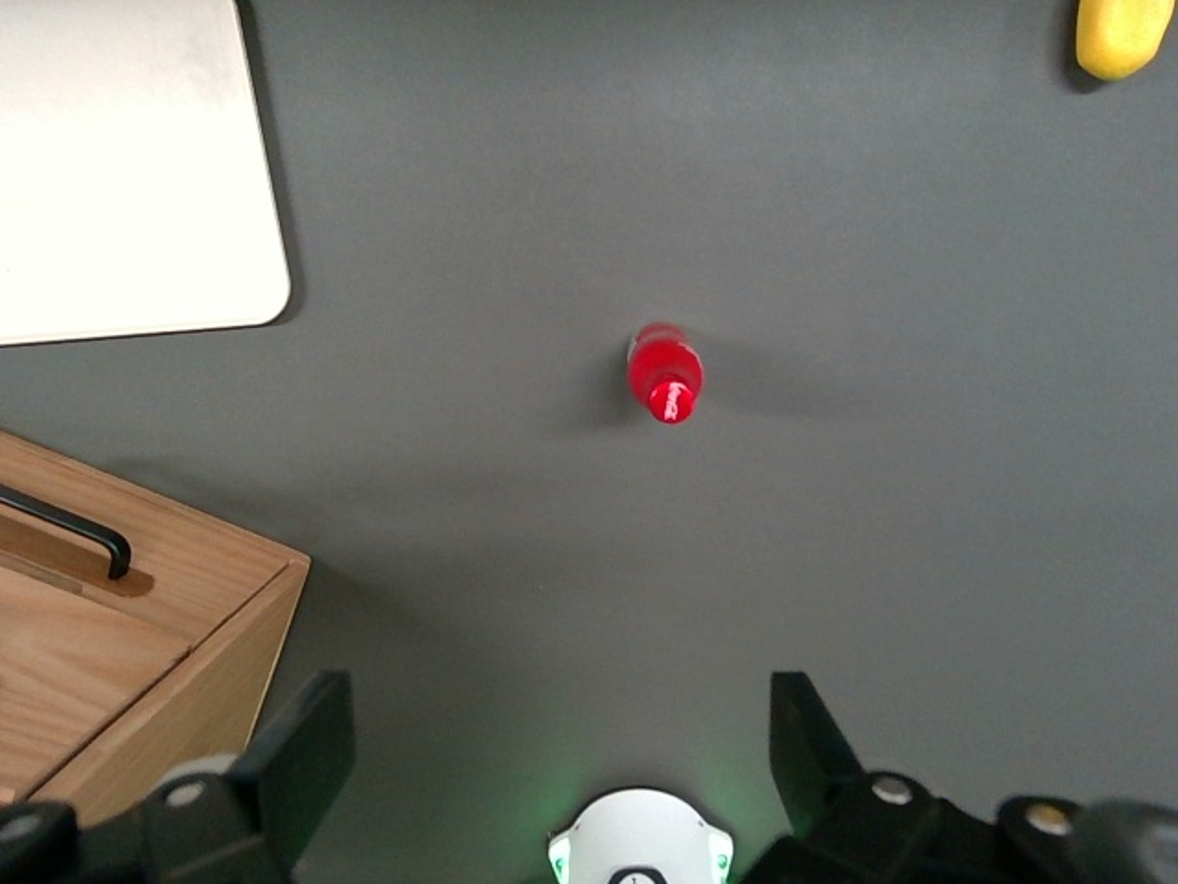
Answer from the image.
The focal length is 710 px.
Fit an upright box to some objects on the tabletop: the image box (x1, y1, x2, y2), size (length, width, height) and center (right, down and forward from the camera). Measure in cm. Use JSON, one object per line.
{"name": "red bottle", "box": [628, 322, 703, 424], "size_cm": [4.9, 3.6, 19.3], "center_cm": [5.2, -5.7, 50.8]}

